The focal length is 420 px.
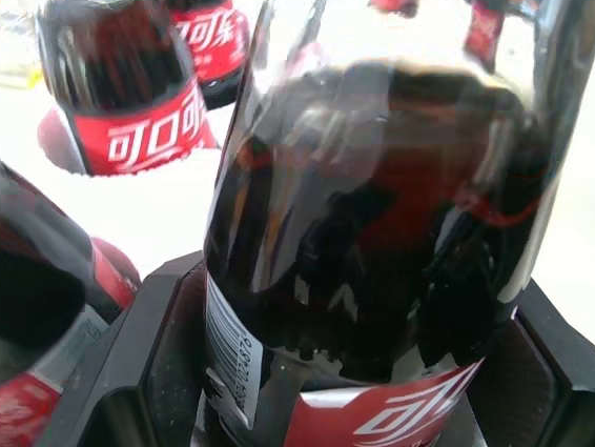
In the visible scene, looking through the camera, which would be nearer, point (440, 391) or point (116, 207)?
point (440, 391)

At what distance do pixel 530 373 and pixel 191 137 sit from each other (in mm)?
121

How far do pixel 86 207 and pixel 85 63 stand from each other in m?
0.043

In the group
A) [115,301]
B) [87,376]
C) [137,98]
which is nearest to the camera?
[87,376]

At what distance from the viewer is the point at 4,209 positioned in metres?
0.068

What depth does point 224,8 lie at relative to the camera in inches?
7.54

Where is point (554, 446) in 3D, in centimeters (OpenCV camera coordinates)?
(3.8, 3.3, 6.2)

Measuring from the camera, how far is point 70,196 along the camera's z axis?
0.428 feet

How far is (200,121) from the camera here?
0.487 feet

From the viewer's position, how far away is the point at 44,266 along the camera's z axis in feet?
0.233

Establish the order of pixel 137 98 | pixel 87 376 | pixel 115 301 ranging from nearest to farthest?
pixel 87 376
pixel 115 301
pixel 137 98

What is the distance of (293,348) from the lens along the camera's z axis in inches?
2.25

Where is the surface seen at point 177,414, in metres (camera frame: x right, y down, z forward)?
(-0.020, 0.032, 0.068)

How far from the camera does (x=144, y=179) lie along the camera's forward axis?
0.137 m

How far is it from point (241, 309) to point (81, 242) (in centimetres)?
4.2

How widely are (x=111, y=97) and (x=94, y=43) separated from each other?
0.051ft

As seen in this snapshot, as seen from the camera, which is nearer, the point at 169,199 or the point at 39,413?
the point at 39,413

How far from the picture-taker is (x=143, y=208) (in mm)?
130

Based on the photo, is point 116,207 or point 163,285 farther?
point 116,207

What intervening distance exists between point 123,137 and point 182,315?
84 millimetres

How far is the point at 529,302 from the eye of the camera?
0.070m

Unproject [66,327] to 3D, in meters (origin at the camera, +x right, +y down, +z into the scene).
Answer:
(-0.042, 0.019, 0.073)
